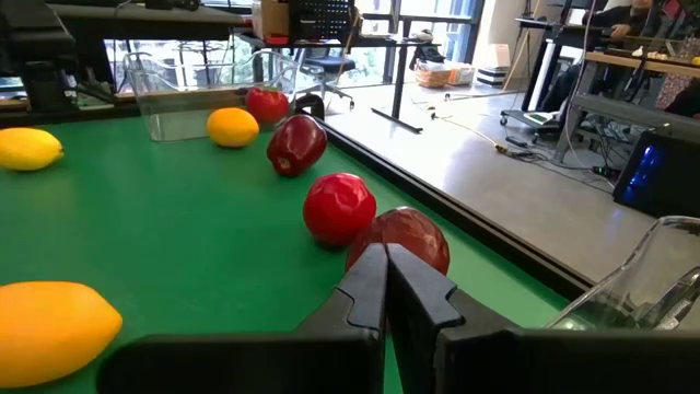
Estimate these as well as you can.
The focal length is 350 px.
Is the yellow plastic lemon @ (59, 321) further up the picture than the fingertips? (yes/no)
no
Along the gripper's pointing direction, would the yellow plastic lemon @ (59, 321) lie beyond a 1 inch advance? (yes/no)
yes
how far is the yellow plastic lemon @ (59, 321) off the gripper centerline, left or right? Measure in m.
left 0.180 metres
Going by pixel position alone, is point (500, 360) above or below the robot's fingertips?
below
